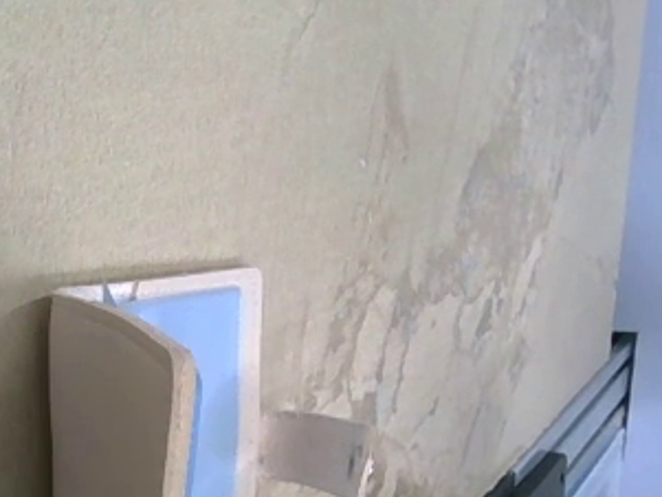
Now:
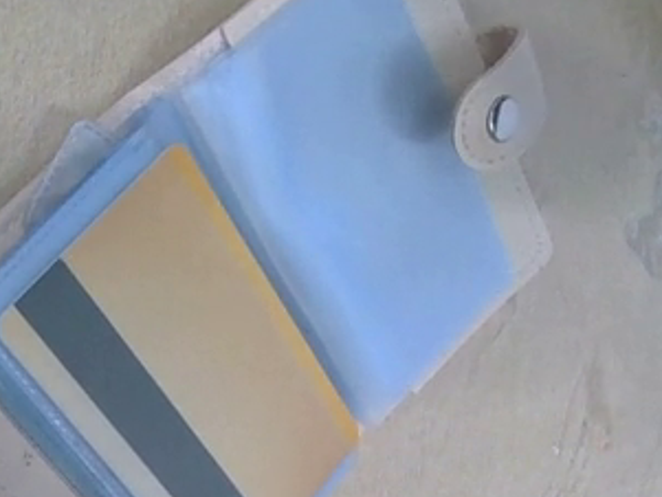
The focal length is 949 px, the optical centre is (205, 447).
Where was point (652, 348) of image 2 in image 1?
[437, 55]
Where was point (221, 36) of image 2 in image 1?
out of view
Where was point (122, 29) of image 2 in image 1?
out of view
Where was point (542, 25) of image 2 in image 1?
out of view
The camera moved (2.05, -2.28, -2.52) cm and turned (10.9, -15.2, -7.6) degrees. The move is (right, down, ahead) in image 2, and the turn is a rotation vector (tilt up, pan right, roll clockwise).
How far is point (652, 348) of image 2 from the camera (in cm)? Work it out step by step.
In image 1: (437, 55)
Lens distortion: small
Without the rotation = (437, 55) rotated by (-10.9, 15.2, 7.6) degrees = (749, 275)
Parallax in x = 749 - 652 = 97 px
Pixels from centre = 749 - 205 = 544 px
Depth = (focal length · move right - pixels from centre · move ahead) / parallax = (949 · 2.05 - 544 · (-2.52)) / 97 = (1945.45 - (-1370.88)) / 97 = 3316.33 / 97 = 34.2 cm
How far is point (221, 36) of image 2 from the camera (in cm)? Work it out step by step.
In image 1: out of view, so can't triangulate
Depth ≈ 20.1 cm
